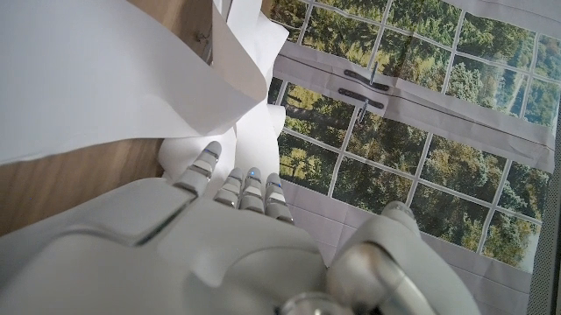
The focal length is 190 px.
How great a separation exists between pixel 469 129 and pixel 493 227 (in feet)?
0.77

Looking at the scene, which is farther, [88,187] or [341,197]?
[341,197]

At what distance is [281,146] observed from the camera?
50.2 cm

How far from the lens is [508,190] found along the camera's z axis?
0.49 metres

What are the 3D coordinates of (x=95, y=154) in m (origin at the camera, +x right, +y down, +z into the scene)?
(-0.117, -0.006, 0.121)

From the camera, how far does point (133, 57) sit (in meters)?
0.12

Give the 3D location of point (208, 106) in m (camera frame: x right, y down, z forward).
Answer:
(-0.066, -0.046, 0.168)

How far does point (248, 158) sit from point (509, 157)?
0.65 m

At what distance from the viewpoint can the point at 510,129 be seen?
490 millimetres

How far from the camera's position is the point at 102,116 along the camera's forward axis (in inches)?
4.48

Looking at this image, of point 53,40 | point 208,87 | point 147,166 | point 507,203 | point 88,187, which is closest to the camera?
point 53,40

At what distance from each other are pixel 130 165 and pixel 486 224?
0.73 m

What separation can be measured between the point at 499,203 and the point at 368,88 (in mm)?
421

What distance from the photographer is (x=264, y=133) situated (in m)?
0.30

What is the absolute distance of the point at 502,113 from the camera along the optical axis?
1.623 feet

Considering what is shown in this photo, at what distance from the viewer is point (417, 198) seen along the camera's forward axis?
505mm

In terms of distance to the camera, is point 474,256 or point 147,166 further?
point 474,256

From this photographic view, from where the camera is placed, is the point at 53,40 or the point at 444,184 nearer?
the point at 53,40

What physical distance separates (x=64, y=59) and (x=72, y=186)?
0.06 metres

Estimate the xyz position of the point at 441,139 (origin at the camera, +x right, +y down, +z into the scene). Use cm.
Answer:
(40.5, -5.9, 50.3)

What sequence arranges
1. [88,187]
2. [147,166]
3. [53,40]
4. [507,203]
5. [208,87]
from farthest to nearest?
[507,203] → [147,166] → [208,87] → [88,187] → [53,40]

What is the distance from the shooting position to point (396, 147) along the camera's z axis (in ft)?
1.67

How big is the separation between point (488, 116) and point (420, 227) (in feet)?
1.02
